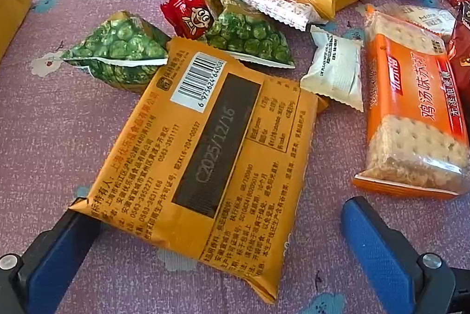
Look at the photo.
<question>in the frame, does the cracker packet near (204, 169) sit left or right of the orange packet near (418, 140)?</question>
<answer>left</answer>
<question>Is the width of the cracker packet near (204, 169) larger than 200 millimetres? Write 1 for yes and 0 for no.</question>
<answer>0</answer>
